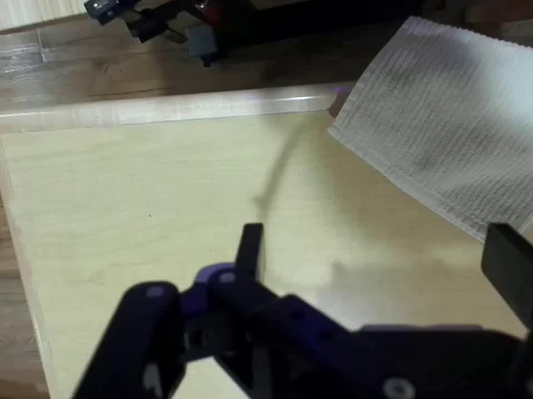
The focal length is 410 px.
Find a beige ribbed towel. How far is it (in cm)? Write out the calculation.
Pixel: (477, 115)
Edges: (420, 201), (524, 48)
Span in the image = √((524 - 420)² + (201 - 48)²) = 185 px
Actual span ≈ 17.2 cm
Depth = focal length × actual span / span in the image = 410 × 17.2 / 185 = 38.1 cm
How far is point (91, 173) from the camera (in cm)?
44.5
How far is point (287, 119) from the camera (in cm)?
41.5
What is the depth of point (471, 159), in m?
0.389
